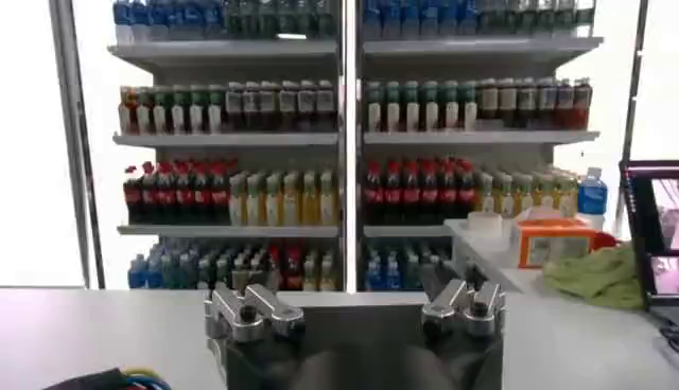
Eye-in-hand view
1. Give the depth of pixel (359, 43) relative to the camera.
Approximately 1.20 m
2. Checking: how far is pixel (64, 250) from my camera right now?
Approximately 2.16 m
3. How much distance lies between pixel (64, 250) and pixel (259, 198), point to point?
Approximately 1.64 m
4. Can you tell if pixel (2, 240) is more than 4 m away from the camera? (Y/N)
N
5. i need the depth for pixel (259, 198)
Approximately 1.38 m
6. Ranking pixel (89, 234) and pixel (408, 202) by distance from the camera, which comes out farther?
Pixel (89, 234)
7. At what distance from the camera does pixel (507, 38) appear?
Approximately 1.30 m
